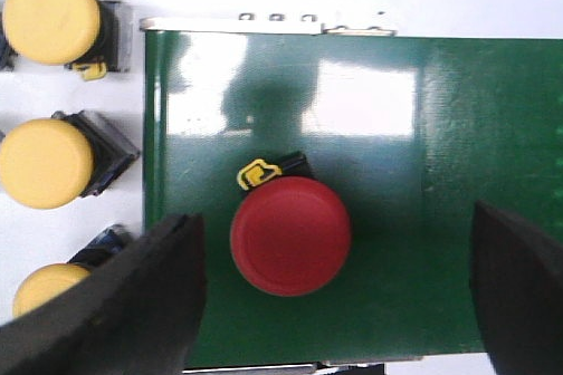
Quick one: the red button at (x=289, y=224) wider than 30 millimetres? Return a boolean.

true

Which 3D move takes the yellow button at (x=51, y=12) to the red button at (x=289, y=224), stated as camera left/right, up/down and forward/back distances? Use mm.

right by 99 millimetres, down by 82 millimetres and back by 28 millimetres

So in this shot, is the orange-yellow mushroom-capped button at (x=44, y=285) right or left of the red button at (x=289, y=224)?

left

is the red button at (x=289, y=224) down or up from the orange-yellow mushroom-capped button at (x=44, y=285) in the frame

up

